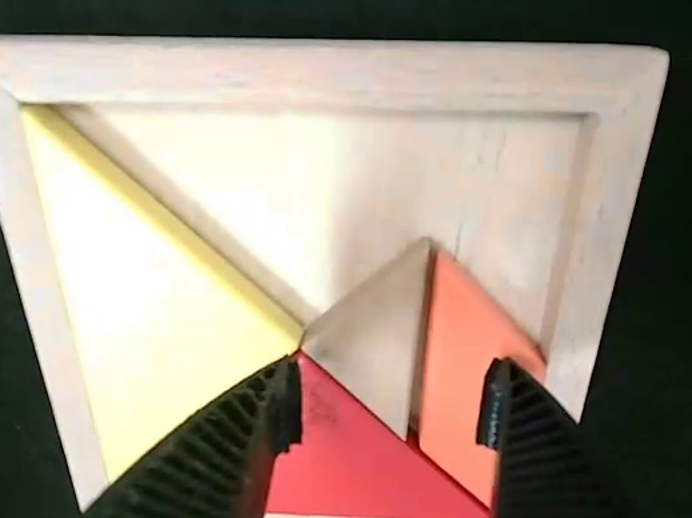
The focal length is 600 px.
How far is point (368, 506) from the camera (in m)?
0.159
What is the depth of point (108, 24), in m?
0.112
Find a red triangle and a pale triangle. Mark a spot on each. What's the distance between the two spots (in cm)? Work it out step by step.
Red triangle: at (354, 470), depth ≈ 15.3 cm
Pale triangle: at (366, 341), depth ≈ 13.7 cm
Difference in the image plane ≈ 3.4 cm
Depth difference = 15.3 - 13.7 = 1.6 cm
Total distance = sqrt(difference in the image plane^2 + depth difference^2) = sqrt(3.4^2 + 1.6^2) = 3.8 cm
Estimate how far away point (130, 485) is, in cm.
9.2
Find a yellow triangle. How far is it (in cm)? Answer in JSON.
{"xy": [172, 325], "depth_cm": 13.7}
